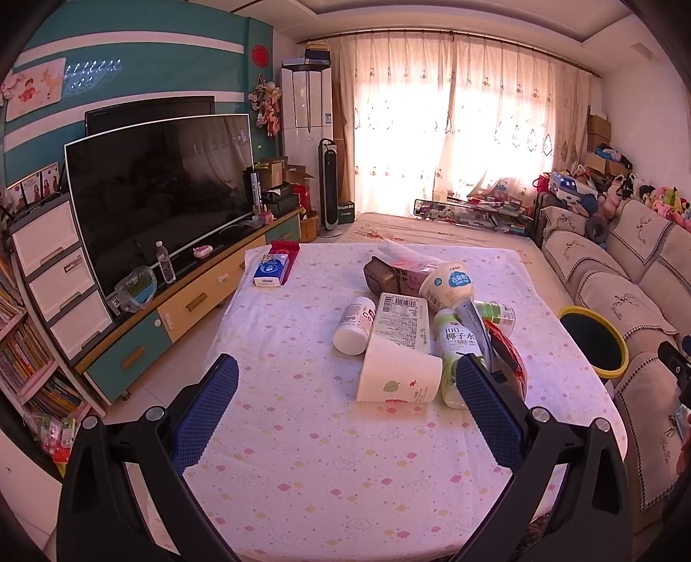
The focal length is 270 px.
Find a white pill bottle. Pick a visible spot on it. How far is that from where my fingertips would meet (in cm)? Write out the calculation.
Where the fingertips would meet: pixel (342, 354), depth ~ 13.1 cm
White pill bottle: pixel (351, 336), depth ~ 33.4 cm
Forward = object depth - fingertip depth = 33.4 - 13.1 = 20.3 cm
Right of the fingertips ~ 1.0 cm
Down from the fingertips ~ 3.0 cm
Distance = sqrt(forward**2 + right**2 + down**2) = sqrt(20.3**2 + 1.0**2 + 3.0**2) = 20.5 cm
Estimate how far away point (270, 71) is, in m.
1.951
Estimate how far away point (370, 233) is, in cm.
218.6
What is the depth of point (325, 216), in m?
2.605
